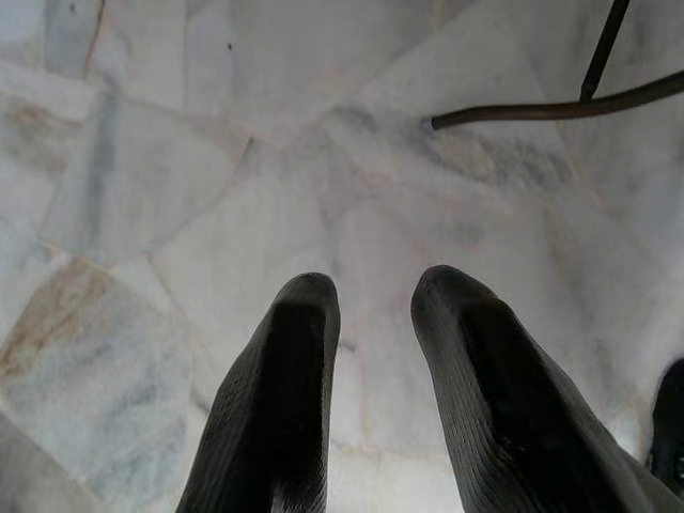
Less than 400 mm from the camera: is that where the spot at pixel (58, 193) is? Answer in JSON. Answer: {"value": false}
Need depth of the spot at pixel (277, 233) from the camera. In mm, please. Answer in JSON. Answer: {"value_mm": 743}
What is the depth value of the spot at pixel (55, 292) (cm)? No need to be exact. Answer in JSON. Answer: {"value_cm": 82}
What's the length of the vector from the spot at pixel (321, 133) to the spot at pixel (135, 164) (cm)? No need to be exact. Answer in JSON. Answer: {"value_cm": 37}
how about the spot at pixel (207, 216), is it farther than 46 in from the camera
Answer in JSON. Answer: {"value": false}
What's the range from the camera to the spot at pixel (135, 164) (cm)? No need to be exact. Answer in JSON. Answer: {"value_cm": 83}
